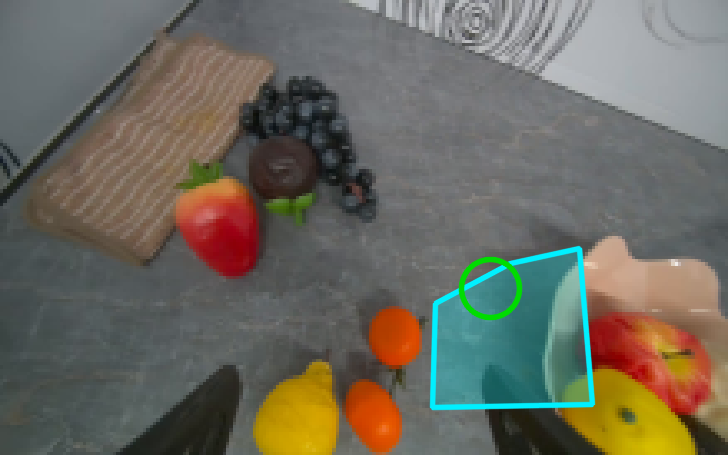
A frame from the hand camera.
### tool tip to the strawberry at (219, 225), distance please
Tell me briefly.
That's about 15.6 cm.

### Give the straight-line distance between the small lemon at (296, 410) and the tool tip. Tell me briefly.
It measures 8.7 cm.

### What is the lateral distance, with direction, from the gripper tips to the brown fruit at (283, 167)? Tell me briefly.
Around 6.2 cm left.

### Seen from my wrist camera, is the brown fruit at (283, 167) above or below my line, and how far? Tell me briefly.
3.8 cm up in the wrist view.

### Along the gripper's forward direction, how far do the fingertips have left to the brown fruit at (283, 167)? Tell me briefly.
I'd say 14.9 cm.

